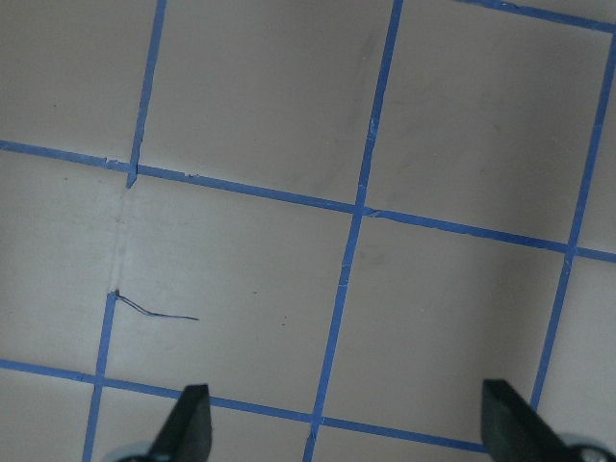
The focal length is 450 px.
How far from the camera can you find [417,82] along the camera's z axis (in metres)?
0.475

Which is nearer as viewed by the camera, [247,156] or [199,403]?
[199,403]

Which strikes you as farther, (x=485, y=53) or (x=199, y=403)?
(x=485, y=53)

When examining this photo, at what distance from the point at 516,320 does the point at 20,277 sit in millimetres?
548

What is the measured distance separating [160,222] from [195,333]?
128 mm

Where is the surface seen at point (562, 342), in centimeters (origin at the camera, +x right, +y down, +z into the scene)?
(28.2, 12.4, 49.9)

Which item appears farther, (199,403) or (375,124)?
(375,124)

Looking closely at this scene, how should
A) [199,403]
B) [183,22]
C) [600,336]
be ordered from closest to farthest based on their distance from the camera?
[199,403] < [183,22] < [600,336]

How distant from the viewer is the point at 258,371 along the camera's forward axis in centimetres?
49.8

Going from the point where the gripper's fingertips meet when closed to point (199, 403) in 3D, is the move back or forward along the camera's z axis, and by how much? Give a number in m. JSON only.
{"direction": "back", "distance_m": 0.028}

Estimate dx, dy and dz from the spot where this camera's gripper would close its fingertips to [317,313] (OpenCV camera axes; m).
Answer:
(-0.004, 0.033, 0.334)

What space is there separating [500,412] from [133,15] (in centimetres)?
50.0

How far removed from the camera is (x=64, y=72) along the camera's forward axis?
472 mm

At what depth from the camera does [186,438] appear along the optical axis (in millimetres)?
118

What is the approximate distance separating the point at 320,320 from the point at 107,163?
0.286 metres

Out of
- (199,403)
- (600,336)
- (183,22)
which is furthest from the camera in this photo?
(600,336)

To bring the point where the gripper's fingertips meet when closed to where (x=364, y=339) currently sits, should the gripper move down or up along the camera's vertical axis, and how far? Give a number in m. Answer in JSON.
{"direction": "down", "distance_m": 0.062}

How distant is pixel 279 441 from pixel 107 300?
0.813ft

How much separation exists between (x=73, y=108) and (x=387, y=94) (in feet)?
1.095

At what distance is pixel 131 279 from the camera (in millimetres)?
489

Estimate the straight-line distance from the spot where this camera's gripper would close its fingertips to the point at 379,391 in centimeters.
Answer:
36.8

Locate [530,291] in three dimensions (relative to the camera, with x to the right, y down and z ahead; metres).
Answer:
(0.244, 0.066, 0.494)

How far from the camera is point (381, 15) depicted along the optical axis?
470 mm

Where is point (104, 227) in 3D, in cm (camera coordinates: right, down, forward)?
(-22.3, -0.4, 48.5)

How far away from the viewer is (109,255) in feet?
1.599

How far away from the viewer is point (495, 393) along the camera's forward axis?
0.442ft

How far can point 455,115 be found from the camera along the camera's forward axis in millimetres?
478
